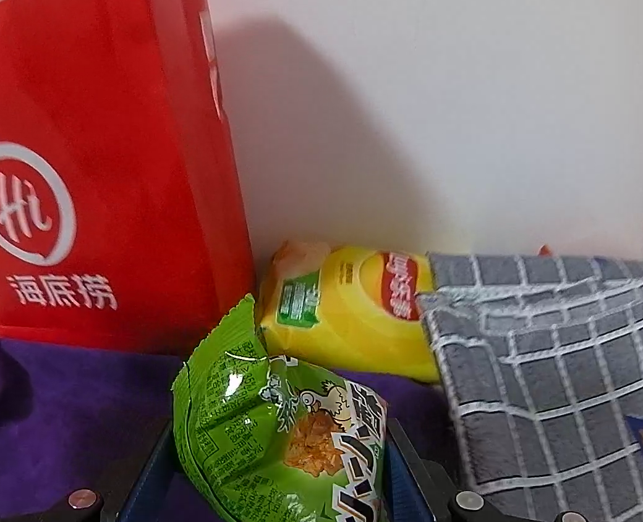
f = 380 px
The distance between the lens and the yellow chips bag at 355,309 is 25.6cm.
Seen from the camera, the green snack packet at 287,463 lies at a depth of 8.1cm.
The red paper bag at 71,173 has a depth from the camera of 15.4cm.
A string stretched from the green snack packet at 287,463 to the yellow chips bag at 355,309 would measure 17.8cm.
